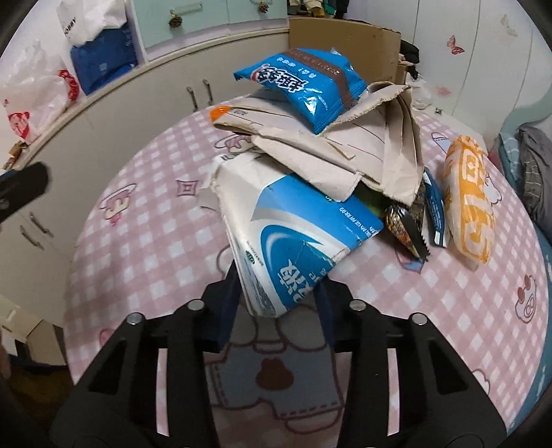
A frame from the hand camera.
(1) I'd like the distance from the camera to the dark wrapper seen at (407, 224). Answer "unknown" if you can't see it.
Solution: 0.119 m
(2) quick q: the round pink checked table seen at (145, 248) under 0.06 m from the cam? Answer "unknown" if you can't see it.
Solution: no
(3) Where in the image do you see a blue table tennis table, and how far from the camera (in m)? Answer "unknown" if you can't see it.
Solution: unknown
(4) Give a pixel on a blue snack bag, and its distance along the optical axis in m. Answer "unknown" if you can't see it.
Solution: (303, 86), 0.120 m
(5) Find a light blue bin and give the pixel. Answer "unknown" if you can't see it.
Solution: unknown
